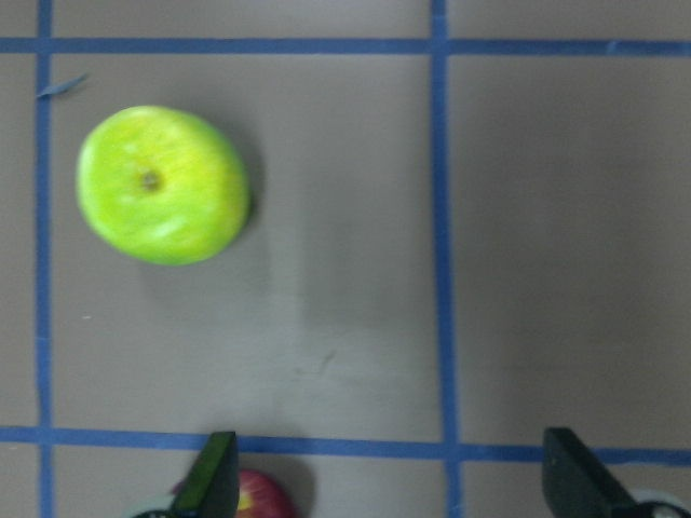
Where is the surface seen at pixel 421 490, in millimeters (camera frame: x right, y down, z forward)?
(42, 132, 288)

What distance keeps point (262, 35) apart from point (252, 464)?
0.253 m

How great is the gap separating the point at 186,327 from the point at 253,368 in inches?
1.83

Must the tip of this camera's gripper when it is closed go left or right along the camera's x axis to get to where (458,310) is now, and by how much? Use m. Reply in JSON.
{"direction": "right", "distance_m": 0.051}

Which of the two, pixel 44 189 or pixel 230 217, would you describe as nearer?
pixel 230 217

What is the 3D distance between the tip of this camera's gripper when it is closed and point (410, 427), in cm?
13.6

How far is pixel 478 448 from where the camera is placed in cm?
28.7

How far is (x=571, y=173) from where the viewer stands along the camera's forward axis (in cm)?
28.7

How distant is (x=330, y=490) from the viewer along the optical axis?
11.43 inches

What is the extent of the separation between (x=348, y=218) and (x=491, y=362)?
0.117 meters

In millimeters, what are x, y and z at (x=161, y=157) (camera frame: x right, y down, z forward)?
(-91, -51, 243)

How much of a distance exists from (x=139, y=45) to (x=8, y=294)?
0.555 ft

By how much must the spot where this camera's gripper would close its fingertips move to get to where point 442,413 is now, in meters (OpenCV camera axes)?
(0.041, 0.030, 0.127)

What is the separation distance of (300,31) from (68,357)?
0.780ft

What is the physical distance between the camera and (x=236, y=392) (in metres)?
0.293

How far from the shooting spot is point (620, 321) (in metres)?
0.284

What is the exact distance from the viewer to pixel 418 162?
0.954 ft

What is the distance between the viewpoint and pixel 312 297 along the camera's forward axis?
29.2cm

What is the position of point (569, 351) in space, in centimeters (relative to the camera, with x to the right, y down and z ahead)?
(12.6, 5.1, 28.5)

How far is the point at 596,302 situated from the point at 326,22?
0.226 meters

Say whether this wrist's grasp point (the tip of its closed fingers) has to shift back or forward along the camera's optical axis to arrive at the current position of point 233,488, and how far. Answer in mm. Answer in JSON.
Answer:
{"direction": "back", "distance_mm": 18}

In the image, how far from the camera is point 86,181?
24.3 centimetres

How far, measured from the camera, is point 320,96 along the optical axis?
0.294 m

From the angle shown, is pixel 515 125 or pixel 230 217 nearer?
pixel 230 217

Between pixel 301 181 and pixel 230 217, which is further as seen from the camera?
pixel 301 181
